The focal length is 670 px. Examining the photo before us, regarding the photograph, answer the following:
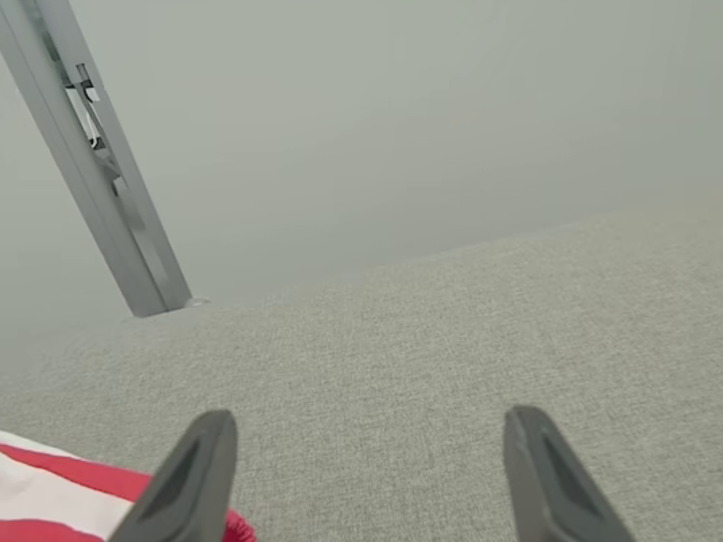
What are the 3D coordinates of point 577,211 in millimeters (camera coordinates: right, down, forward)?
(232, -63, 725)

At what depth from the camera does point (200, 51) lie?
0.66 meters

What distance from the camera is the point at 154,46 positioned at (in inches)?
25.82

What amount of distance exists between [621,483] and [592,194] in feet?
1.78

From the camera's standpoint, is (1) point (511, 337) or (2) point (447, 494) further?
(1) point (511, 337)

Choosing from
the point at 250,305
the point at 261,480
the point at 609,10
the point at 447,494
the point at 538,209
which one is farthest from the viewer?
the point at 538,209

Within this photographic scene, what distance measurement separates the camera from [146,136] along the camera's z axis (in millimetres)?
691

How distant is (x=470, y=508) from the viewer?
0.737 feet

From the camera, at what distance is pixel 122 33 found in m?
0.65

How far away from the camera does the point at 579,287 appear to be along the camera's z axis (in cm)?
35.9

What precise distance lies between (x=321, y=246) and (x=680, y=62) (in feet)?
1.31

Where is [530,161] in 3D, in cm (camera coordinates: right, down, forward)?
(17.4, -11.2, 70.5)

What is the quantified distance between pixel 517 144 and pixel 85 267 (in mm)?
479

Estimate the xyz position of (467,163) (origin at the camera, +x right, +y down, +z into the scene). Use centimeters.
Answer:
(10.9, -10.9, 70.6)

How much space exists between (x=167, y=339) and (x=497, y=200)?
0.42 m

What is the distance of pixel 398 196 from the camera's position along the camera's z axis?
0.72 metres

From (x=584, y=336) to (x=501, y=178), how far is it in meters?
0.42

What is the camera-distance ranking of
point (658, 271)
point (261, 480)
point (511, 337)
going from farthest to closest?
point (658, 271), point (511, 337), point (261, 480)

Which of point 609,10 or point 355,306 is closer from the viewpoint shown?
point 355,306

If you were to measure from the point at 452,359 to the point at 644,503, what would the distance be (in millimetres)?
121

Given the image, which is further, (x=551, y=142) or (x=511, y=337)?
(x=551, y=142)

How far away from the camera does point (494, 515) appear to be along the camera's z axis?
0.722 ft

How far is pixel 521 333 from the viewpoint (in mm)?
326
